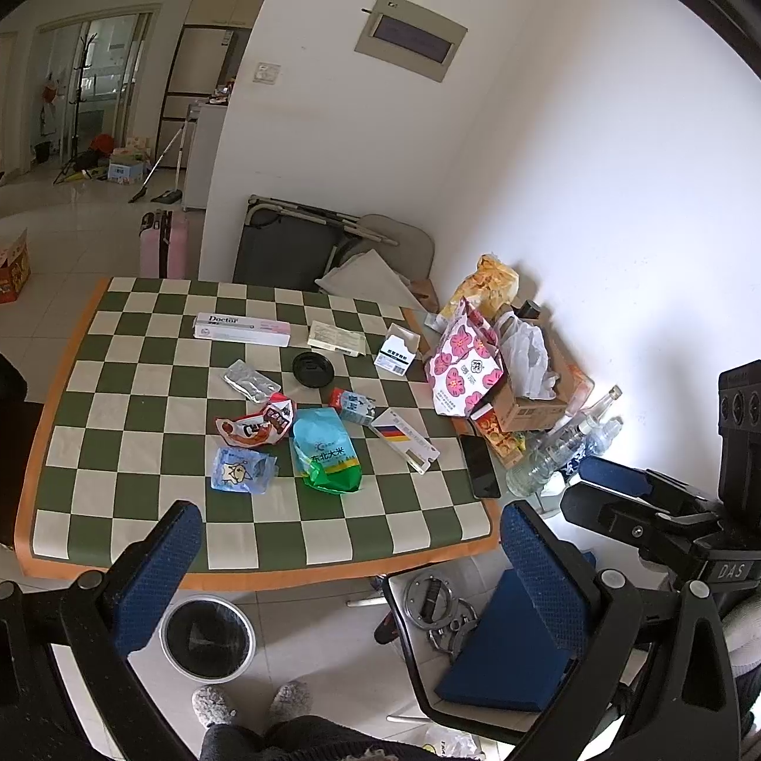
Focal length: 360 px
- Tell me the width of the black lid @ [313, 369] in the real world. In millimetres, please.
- ~96 millimetres
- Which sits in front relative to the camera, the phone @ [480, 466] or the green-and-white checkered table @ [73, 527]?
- The green-and-white checkered table
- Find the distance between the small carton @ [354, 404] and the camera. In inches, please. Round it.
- ~28 inches
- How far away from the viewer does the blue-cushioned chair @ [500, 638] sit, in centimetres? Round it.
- ~67 centimetres
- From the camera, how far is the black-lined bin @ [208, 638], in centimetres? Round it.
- ~82 centimetres
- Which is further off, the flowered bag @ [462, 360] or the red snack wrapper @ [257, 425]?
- The flowered bag
